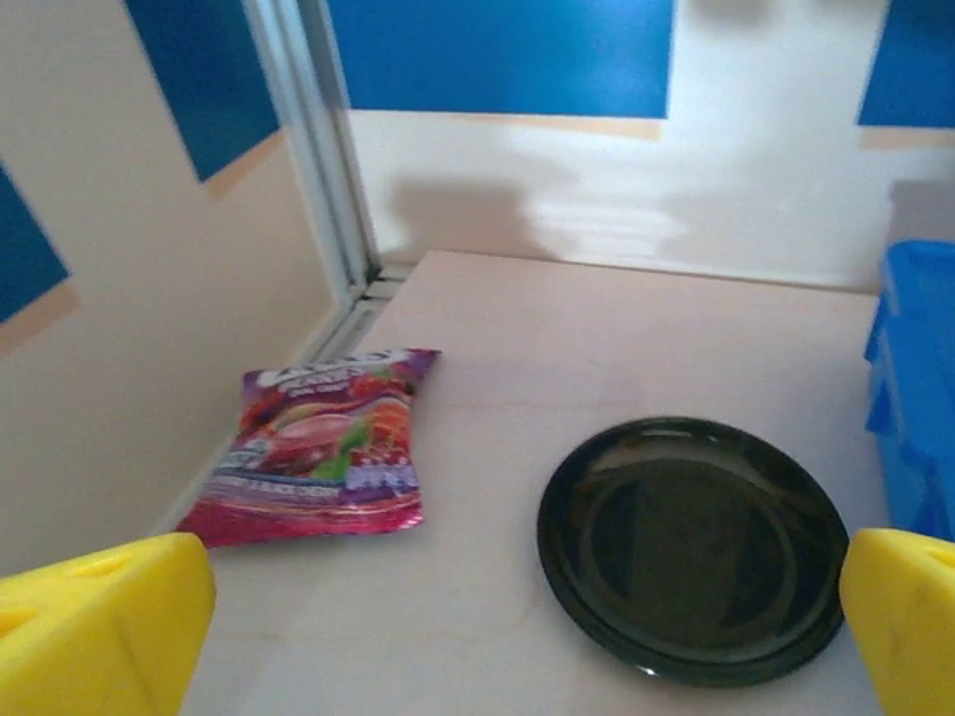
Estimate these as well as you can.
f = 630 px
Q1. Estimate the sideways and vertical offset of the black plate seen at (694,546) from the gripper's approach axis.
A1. It's 87 millimetres right and 162 millimetres down.

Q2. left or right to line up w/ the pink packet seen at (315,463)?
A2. I'd say left.

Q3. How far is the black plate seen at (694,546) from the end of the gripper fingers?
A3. approx 249 millimetres

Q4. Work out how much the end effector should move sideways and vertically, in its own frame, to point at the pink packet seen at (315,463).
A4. It's 107 millimetres left and 134 millimetres down.

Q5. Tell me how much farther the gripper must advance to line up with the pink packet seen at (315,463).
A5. It's 198 millimetres.

